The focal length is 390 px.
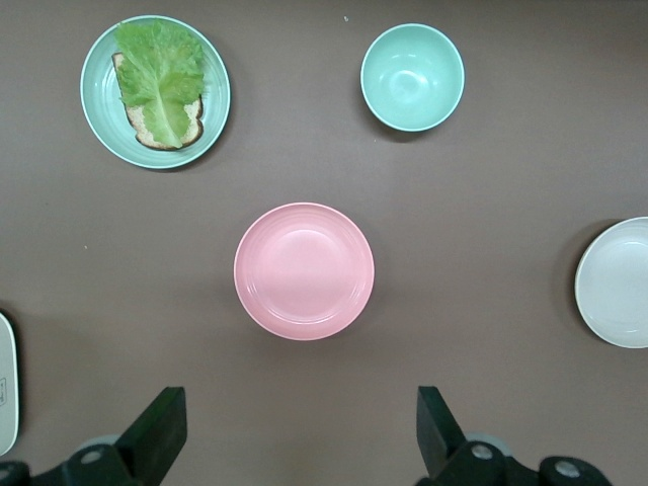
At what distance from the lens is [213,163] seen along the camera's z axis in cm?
56.0

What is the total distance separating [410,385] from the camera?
23.72 inches

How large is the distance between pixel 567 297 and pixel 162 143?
62.6 centimetres

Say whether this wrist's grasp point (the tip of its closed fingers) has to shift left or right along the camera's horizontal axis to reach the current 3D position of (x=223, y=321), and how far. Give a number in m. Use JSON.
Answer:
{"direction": "left", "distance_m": 0.145}

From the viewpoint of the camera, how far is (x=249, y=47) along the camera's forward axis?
1.780 feet

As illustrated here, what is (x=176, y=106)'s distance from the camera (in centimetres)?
52.3

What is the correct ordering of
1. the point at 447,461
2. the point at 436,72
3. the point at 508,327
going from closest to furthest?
the point at 447,461 → the point at 436,72 → the point at 508,327

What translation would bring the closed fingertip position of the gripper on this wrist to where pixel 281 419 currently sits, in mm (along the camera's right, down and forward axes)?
(-60, 204, 440)

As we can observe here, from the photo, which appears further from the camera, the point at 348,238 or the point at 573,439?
the point at 573,439

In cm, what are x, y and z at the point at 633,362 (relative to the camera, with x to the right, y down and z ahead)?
(47.7, 18.0, 60.7)

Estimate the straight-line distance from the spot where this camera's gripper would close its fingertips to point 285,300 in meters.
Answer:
0.420

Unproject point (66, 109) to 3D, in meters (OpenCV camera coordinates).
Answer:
(-0.367, -0.193, 0.547)

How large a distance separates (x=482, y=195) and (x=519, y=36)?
0.747 ft

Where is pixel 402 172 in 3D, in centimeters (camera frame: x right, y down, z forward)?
(10.9, -10.8, 56.7)

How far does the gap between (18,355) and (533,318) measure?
2.556 feet

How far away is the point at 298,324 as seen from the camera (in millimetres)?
574

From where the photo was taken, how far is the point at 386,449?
0.613 meters

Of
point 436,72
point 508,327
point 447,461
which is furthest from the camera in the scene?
point 508,327

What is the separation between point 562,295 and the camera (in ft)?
1.942

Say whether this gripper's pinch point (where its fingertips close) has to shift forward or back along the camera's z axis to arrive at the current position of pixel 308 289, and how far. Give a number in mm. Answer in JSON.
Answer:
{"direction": "forward", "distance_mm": 416}

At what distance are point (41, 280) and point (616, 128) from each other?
871mm

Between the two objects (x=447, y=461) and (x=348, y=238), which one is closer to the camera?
(x=447, y=461)

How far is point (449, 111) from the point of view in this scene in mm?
506

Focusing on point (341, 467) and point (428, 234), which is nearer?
point (428, 234)

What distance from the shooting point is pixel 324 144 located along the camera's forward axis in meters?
0.560

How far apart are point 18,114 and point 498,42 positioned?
68.3 cm

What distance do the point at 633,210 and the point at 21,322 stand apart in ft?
3.038
